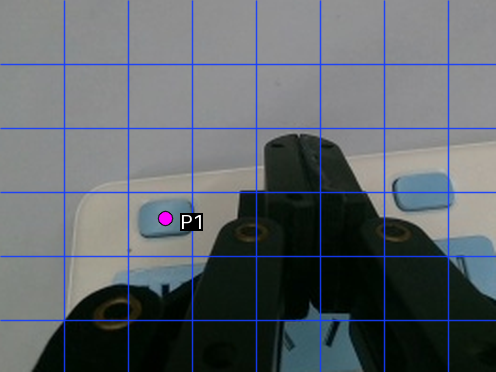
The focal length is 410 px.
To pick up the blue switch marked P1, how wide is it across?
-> 0.012 m
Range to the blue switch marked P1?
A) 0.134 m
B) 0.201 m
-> A
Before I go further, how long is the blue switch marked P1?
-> 0.018 m
